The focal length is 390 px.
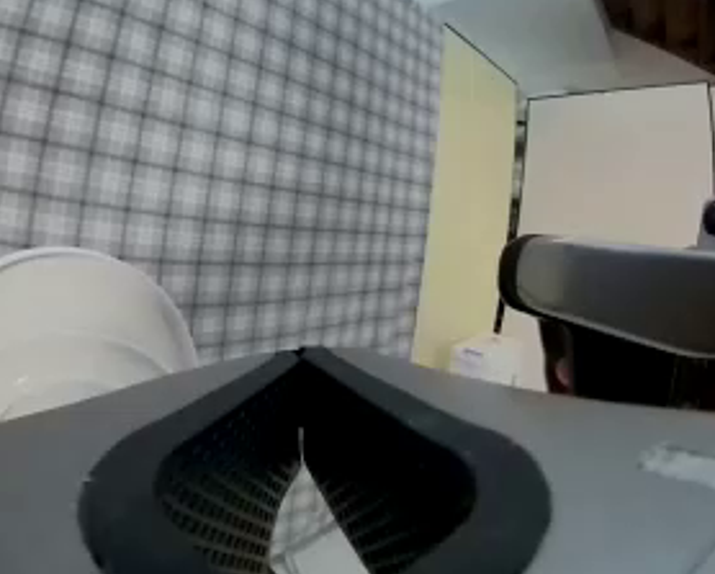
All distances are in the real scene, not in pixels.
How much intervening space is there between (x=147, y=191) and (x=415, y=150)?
29.48 inches

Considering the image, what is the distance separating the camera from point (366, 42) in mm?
797

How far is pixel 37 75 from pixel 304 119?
506 mm

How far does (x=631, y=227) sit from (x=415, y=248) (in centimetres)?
115.3

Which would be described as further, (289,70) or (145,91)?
(289,70)

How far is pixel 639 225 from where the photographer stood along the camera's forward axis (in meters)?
1.601

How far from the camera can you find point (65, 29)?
0.365 metres

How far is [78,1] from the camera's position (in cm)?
35.9

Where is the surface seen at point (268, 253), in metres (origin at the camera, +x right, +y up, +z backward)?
(-0.175, 0.062, -0.769)

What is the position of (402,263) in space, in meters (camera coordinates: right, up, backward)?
(0.129, 0.064, -1.143)

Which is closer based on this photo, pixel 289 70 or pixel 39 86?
pixel 39 86

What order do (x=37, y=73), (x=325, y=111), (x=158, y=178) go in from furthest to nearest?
(x=325, y=111), (x=158, y=178), (x=37, y=73)

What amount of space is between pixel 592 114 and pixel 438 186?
1.103 m

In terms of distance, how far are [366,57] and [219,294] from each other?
63.2 cm

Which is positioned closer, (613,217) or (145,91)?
(145,91)

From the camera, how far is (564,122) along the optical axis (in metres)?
1.742

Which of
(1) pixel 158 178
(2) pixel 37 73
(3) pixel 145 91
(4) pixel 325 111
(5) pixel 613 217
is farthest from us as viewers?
(5) pixel 613 217

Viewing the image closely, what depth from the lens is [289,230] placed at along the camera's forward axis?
0.789 m

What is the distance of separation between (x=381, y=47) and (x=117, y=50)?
648 millimetres

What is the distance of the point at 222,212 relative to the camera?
660 millimetres

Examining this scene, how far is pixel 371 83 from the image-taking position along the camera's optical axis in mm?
845

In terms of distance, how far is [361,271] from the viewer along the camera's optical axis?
1010mm

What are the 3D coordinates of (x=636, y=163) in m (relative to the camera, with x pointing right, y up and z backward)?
(1.283, 0.458, -1.568)
